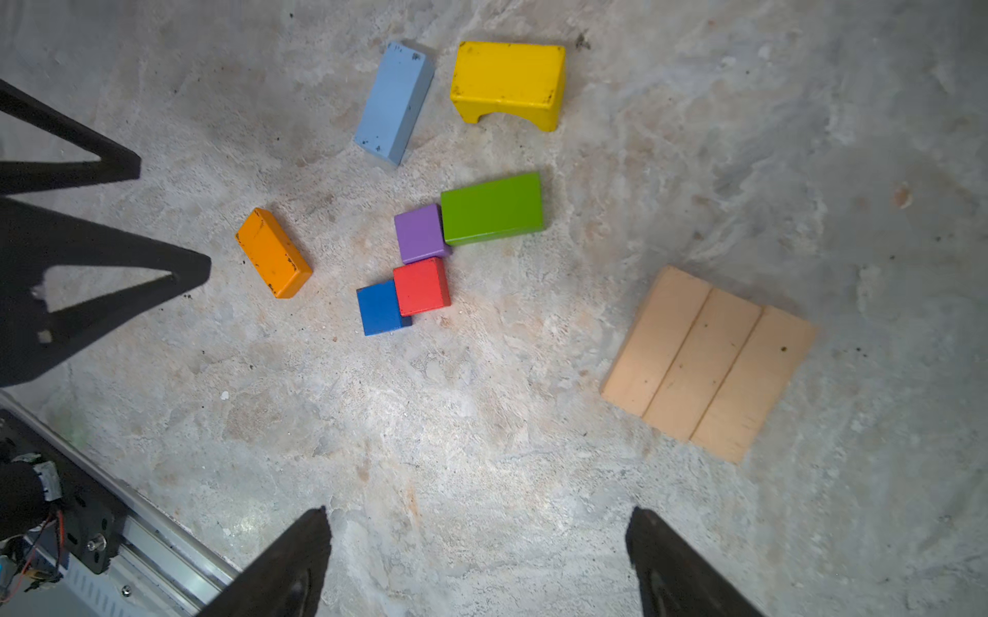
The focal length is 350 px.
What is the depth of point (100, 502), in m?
0.32
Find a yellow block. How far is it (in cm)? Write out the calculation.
Pixel: (509, 78)
Edges: (453, 78), (563, 89)
Apparent span = sqrt((563 - 453)^2 + (89 - 78)^2) = 111 px
Physical span ≈ 6.1 cm
Depth = focal length * physical span / apparent span = 350 * 6.1 / 111 = 19.2 cm
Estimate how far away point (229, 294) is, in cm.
28.0
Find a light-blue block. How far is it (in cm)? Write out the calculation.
Pixel: (406, 69)
Edges: (370, 94), (418, 112)
Apparent span = sqrt((418 - 370)^2 + (112 - 94)^2) = 51 px
Physical span ≈ 3.2 cm
Depth = focal length * physical span / apparent span = 350 * 3.2 / 51 = 22.0 cm
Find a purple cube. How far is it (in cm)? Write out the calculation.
Pixel: (420, 223)
Edges: (398, 241), (442, 229)
Apparent span = sqrt((442 - 398)^2 + (241 - 229)^2) = 46 px
Physical span ≈ 2.9 cm
Depth = focal length * physical span / apparent span = 350 * 2.9 / 46 = 22.1 cm
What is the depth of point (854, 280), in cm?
17.3
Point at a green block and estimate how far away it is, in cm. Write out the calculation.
Pixel: (492, 211)
Edges: (442, 218), (540, 201)
Apparent span = sqrt((540 - 442)^2 + (218 - 201)^2) = 99 px
Physical span ≈ 6.0 cm
Depth = focal length * physical span / apparent span = 350 * 6.0 / 99 = 21.2 cm
